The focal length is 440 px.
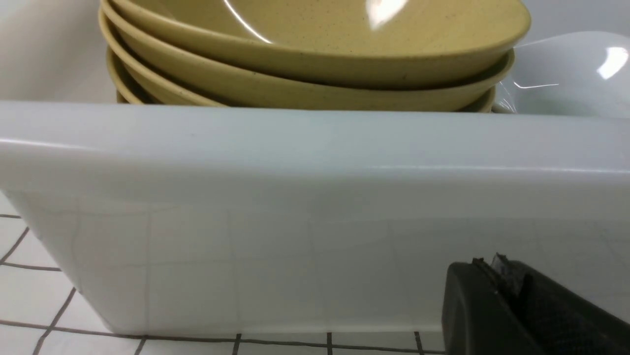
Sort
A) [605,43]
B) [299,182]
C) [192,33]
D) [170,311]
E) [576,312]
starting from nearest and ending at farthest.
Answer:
[576,312] → [299,182] → [192,33] → [170,311] → [605,43]

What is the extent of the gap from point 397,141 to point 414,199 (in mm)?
17

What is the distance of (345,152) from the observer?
0.119 m

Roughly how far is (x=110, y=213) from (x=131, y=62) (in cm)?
6.1

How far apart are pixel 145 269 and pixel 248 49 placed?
0.094 m

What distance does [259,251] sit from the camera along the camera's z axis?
0.546 feet

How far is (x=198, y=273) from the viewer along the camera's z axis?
0.586ft

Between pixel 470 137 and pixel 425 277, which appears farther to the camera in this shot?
pixel 425 277

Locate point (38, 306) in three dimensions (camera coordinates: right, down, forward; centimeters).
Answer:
(-14.6, 6.5, 23.4)

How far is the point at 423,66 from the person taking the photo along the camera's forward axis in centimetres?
16.5

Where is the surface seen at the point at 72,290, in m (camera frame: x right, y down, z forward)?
(-0.133, 0.059, 0.243)

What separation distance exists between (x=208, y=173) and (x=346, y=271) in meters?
0.083

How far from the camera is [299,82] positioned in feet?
0.516

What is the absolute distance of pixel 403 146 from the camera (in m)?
0.121

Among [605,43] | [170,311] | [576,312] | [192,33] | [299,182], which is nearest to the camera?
[576,312]

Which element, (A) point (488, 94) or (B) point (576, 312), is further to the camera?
(A) point (488, 94)

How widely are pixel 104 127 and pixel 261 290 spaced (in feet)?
0.321

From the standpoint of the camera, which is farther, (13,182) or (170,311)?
(170,311)

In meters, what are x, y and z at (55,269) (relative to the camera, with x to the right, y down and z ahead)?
(-0.147, 0.049, 0.251)

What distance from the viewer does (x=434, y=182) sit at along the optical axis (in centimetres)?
11.8

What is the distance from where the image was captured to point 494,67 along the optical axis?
19.9 centimetres

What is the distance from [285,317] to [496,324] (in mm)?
140

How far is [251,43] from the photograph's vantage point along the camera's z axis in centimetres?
15.2
